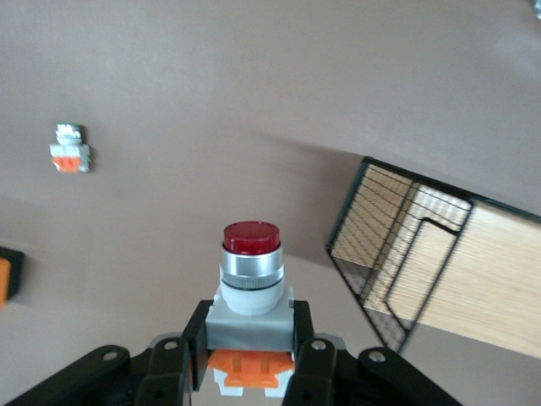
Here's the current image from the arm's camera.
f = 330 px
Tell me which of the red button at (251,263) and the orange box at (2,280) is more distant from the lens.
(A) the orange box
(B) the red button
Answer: (A) the orange box
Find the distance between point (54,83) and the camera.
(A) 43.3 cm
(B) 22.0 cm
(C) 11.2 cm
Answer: (A) 43.3 cm
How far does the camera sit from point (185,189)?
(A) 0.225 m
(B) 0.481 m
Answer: (B) 0.481 m
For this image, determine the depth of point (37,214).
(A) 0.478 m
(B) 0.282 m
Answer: (A) 0.478 m
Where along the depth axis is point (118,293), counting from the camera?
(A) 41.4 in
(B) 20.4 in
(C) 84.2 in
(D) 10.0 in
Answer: (B) 20.4 in
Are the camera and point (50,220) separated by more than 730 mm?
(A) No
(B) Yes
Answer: (A) No
